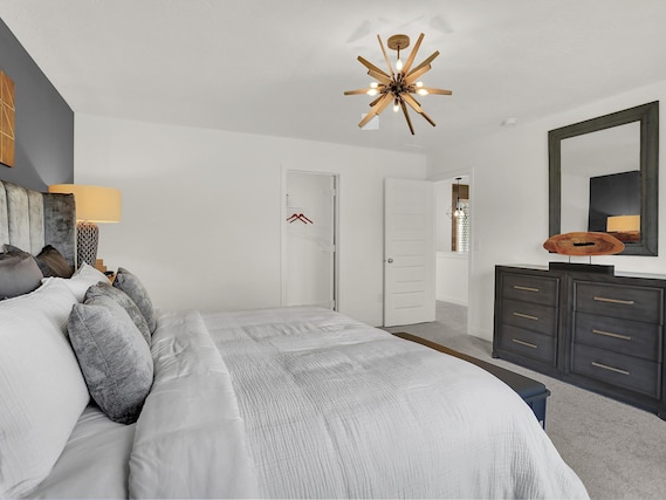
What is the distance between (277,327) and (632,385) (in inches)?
103

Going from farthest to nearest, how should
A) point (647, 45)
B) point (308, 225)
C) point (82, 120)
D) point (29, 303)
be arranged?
point (308, 225), point (82, 120), point (647, 45), point (29, 303)

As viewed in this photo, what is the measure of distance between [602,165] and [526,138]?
866 millimetres

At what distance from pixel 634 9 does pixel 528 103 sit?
4.64 feet

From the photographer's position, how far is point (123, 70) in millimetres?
2837

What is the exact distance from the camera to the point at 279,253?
4.65 m

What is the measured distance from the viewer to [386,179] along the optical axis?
17.0ft

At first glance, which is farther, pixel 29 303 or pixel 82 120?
pixel 82 120

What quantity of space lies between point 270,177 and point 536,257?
3115 millimetres

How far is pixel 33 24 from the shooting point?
2222 mm

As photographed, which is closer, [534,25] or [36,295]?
[36,295]

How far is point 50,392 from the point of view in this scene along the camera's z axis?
94 centimetres

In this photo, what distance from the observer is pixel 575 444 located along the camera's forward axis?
7.34ft

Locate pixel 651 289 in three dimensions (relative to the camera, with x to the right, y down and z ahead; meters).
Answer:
(2.24, 0.28, 2.67)

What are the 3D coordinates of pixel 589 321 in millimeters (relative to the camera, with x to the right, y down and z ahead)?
(2075, 579, 3072)

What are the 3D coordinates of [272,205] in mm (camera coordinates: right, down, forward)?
(-746, -543, 4603)

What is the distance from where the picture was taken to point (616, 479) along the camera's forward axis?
6.28 ft

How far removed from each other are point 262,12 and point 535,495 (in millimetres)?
2539

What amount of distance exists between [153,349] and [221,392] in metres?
0.65

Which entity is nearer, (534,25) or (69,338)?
(69,338)

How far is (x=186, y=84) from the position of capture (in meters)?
3.09

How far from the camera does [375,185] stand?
5240mm

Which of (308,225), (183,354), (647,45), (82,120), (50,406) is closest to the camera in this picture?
(50,406)
